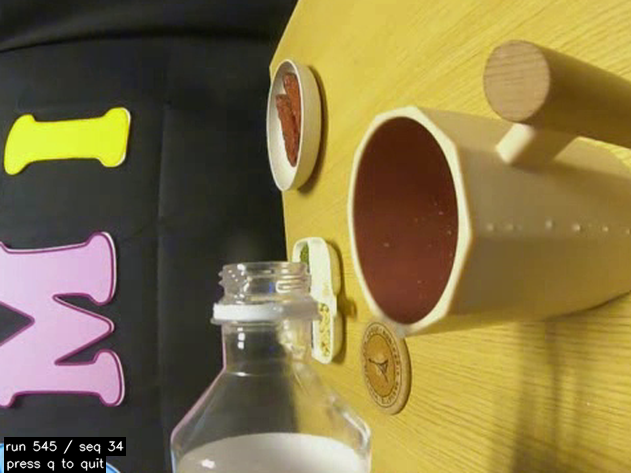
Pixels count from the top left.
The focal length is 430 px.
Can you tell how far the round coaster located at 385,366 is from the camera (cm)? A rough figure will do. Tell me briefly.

Estimated at 36 centimetres.

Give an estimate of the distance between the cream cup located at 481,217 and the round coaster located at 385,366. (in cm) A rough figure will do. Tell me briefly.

Straight line: 28 centimetres.

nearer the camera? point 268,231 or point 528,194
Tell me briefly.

Point 528,194, by the look of it.

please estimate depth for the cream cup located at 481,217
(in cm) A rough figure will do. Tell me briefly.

Depth: 12 centimetres.

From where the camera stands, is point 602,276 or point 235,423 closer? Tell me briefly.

Point 235,423 is in front.

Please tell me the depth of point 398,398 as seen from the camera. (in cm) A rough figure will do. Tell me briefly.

Roughly 34 centimetres.

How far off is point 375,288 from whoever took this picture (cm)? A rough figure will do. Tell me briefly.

The camera is 17 centimetres from point 375,288.

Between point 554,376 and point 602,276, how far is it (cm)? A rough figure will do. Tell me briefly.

approx 9 centimetres

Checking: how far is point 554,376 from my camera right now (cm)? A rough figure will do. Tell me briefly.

20 centimetres, roughly.

